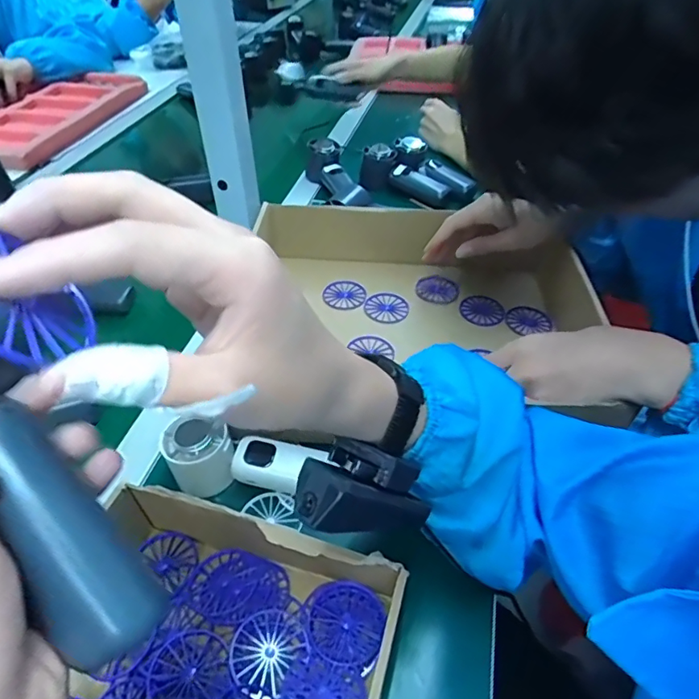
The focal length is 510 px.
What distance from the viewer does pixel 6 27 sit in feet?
3.621

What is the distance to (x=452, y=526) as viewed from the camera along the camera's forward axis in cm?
31.1

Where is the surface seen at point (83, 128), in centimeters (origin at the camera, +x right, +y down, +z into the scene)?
(-50.7, -42.1, 96.6)

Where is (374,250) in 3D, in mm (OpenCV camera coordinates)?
(31, -125, 640)

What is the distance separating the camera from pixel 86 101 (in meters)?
1.044

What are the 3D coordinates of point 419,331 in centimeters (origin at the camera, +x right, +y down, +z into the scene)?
(7.7, -2.0, 55.6)

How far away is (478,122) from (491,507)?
234 mm

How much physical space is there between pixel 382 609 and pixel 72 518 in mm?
242

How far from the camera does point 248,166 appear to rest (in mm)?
549

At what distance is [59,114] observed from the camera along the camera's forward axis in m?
0.997

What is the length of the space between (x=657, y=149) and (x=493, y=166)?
9.0 cm

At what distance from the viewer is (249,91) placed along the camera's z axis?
1.134 metres

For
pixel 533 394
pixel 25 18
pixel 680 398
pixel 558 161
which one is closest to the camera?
pixel 558 161

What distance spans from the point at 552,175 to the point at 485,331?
0.274 m

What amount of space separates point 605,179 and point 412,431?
0.186 m

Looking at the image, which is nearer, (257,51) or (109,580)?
(109,580)

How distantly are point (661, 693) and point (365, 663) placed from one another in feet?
0.606

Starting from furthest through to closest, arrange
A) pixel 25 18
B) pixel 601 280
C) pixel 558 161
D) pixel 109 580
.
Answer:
pixel 25 18
pixel 601 280
pixel 558 161
pixel 109 580

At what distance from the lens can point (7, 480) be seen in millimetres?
167

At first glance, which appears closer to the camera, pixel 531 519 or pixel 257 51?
pixel 531 519

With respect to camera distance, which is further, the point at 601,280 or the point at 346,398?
the point at 601,280

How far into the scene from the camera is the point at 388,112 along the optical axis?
3.364ft

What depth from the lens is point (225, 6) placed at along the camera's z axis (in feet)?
1.430
